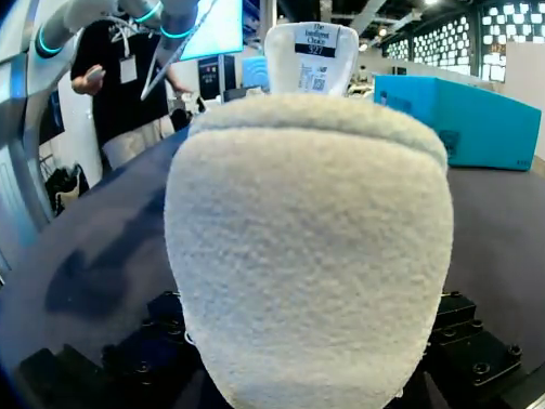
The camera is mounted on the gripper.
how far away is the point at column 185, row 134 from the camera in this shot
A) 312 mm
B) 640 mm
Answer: B)
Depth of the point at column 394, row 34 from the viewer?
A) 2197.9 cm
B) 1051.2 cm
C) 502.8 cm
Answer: C)
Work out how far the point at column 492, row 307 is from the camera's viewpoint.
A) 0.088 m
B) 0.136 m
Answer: A)
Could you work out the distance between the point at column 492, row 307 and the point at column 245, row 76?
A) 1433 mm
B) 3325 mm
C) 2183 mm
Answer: B)
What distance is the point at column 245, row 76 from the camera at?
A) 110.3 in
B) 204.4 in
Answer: A)
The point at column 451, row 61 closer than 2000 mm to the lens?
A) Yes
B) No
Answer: B)
